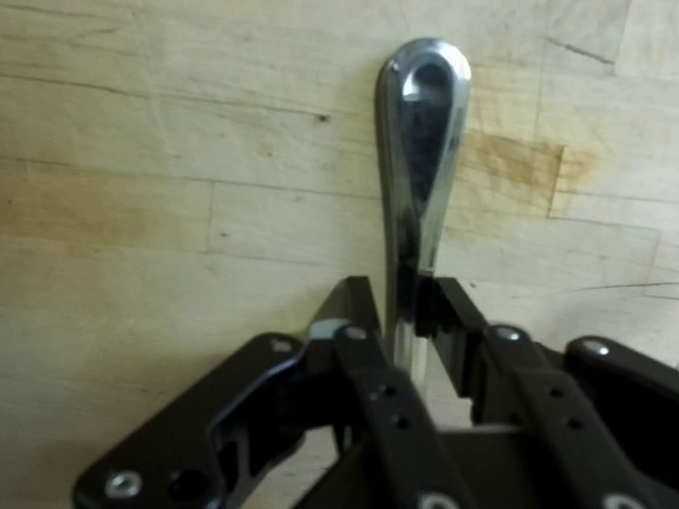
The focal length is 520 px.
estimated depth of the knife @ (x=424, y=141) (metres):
0.156
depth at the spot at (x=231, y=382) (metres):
0.104
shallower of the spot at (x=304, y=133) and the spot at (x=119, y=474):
spot at (x=119, y=474)
